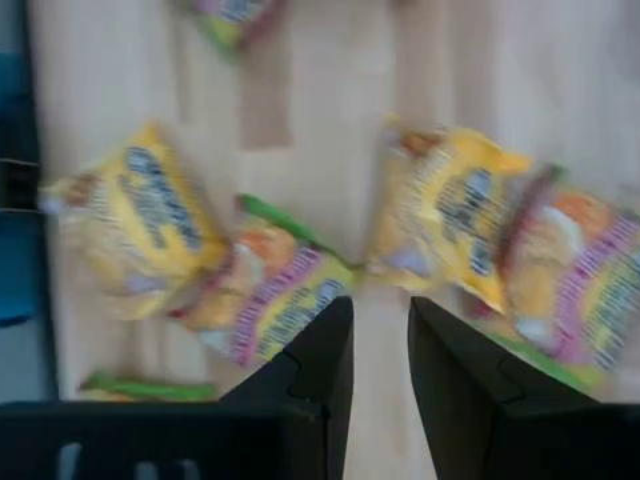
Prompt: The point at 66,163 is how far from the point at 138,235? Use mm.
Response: 118 mm.

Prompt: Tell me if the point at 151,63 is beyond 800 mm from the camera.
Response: Nope.

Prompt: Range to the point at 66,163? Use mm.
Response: 401 mm.

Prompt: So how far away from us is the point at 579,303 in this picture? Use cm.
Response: 29.8 cm.

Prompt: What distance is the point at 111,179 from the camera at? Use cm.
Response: 35.4 cm.

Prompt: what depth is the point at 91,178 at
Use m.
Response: 0.361 m.

